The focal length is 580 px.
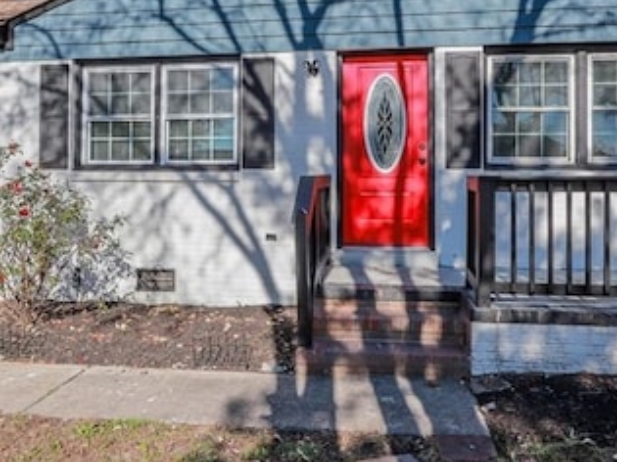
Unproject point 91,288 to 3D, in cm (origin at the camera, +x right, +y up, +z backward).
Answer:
(-255, -64, -701)

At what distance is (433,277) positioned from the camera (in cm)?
552

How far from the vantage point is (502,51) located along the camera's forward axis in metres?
6.03

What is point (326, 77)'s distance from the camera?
6288 mm

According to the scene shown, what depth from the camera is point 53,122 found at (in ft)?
22.5

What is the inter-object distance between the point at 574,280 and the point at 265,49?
3.92m

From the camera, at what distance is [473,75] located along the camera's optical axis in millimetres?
5995

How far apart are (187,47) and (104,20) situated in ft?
3.55

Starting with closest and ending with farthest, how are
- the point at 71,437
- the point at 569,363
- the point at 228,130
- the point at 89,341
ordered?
1. the point at 71,437
2. the point at 569,363
3. the point at 89,341
4. the point at 228,130

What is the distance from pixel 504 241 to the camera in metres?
6.03

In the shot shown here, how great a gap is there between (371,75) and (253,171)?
1694mm

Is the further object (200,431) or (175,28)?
(175,28)

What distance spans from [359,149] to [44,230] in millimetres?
3377

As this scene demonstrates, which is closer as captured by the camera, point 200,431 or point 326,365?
point 200,431

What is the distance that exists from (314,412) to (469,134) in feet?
11.2

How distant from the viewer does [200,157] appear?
6755 mm

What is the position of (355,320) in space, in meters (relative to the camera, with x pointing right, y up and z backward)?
(0.39, -0.71, -4.95)

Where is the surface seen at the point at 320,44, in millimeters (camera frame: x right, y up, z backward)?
(129, 2083, -6252)

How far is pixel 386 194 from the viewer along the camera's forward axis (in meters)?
6.40

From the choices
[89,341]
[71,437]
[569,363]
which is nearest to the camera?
[71,437]

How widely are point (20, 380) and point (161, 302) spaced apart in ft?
7.76

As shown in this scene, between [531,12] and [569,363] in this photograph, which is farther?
[531,12]

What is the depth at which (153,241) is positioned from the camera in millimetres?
6841
